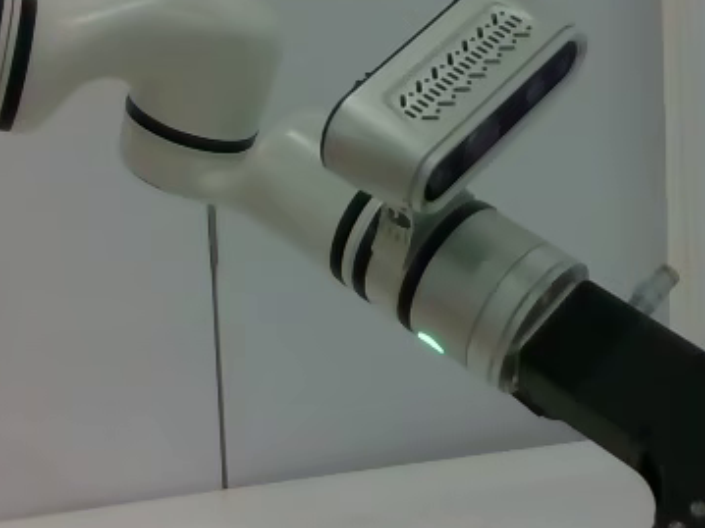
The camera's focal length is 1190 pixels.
The distance from the camera to point [152, 142] is 48 cm.
The range from the camera to point [211, 452] is 84 cm.
A string stretched from point [482, 177] to point [28, 118] would measure 49 cm.
The distance from the camera to point [28, 118] comes out to 44 cm.
The camera is separated from point [240, 132] by 48 cm.
